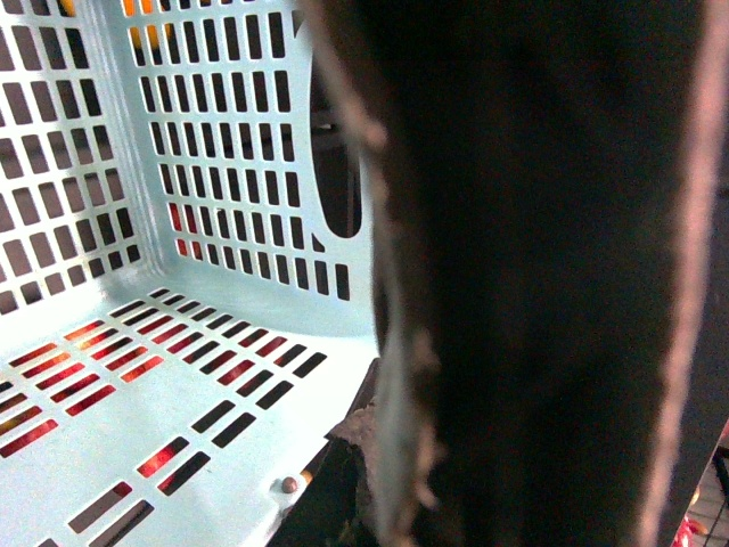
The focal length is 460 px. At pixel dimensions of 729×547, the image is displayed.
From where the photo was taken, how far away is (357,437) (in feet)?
0.26

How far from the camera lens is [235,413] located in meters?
0.23

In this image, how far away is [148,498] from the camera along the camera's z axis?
189 millimetres

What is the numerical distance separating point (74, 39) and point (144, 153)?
73 millimetres

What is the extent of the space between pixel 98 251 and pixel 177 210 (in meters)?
0.06

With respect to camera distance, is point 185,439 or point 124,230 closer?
point 185,439

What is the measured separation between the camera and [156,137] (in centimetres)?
33.5

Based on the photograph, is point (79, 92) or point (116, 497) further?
point (79, 92)

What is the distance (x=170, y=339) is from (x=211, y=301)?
40 mm

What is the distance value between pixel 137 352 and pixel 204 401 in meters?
0.07

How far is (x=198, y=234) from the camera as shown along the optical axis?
314 millimetres

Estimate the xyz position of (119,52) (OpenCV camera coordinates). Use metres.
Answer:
(-0.151, -0.140, 0.279)

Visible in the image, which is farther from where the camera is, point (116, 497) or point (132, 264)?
point (132, 264)

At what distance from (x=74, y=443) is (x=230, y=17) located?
233 millimetres

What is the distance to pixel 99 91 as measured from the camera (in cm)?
28.3

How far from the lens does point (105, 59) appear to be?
279mm

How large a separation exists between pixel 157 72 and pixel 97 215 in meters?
0.10

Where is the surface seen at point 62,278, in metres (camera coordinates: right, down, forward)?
(-0.194, -0.001, 0.290)

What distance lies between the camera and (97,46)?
10.81 inches

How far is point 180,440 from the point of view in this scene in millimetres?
216

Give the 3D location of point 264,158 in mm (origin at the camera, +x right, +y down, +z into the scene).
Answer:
(-58, -71, 269)
